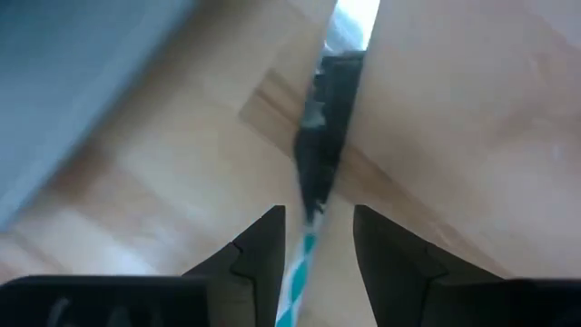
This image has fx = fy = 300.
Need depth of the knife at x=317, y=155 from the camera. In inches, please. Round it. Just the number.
5
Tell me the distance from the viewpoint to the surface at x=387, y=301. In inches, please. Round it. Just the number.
3
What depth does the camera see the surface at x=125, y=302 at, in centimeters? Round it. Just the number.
4
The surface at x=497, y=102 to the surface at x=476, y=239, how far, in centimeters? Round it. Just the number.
6
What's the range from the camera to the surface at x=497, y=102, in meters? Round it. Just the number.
0.10
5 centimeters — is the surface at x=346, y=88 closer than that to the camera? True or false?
False
